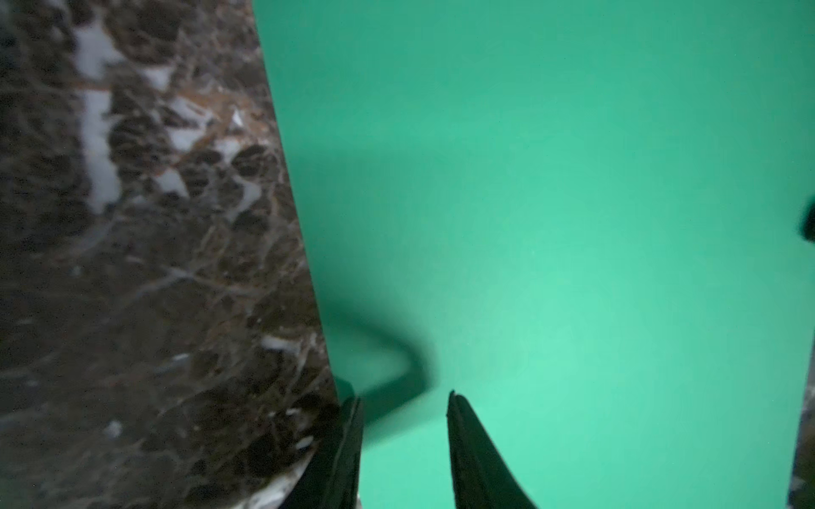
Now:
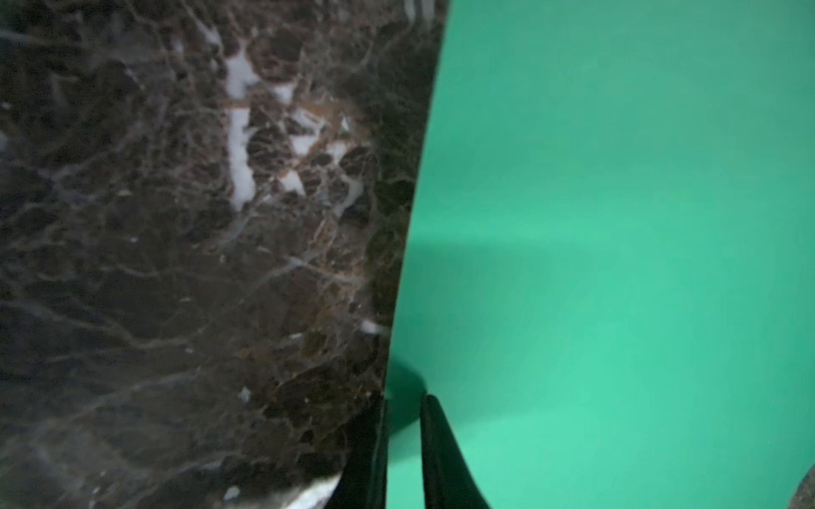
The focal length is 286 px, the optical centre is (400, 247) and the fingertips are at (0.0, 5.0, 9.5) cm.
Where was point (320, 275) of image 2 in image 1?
[210, 287]
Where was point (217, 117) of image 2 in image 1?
[65, 99]
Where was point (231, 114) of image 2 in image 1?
[85, 97]
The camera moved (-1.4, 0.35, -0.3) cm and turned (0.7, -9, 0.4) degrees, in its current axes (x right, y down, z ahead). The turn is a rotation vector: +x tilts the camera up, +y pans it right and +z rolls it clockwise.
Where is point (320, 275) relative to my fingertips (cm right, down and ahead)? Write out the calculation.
In image 1: (210, 287)
Lens distortion: small
With the camera's turn undone = (210, 287) rotated by (-0.7, 9, -0.4) degrees = (269, 288)
Disparity in x = 269 − 320 = -51 px
Pixels from centre = 269 − 400 = -131 px
Depth = (focal length × move right − pixels from centre × move ahead) / disparity = (286 × (-1.4) − (-131) × (-0.3)) / (-51) = (-400.4 − 39.3) / (-51) = -439.7 / (-51) = 8.6 cm
Right of the camera = (x − centre x) × depth / focal length = (320 − 400) × 8.6 / 286 = -2.4 cm
Down from the camera = (y − centre y) × depth / focal length = (275 − 247) × 8.6 / 286 = 0.8 cm
From the fingertips = (right, down, depth) − fingertips = (-2.4, 0.8, 8.6) − (0.0, 5.0, 9.5) = (-2.4, -4.2, -0.9) cm
Between the fingers? no
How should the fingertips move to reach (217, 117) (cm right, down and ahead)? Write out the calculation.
In image 1: (65, 99)
Lens distortion: small
With the camera's turn undone = (65, 99) rotated by (-0.7, 9, -0.4) degrees = (156, 126)
Disparity in x = 156 − 217 = -61 px
Pixels from centre = 156 − 400 = -244 px
Depth = (focal length × move right − pixels from centre × move ahead) / disparity = (286 × (-1.4) − (-244) × (-0.3)) / (-61) = (-400.4 − 73.2) / (-61) = -473.6 / (-61) = 7.8 cm
Right of the camera ≈ -5.0 cm
Down from the camera ≈ -3.3 cm
From the fingertips = (right, down, depth) − fingertips = (-5.0, -3.3, 7.8) − (0.0, 5.0, 9.5) = (-5.0, -8.3, -1.7) cm
Between the fingers? no
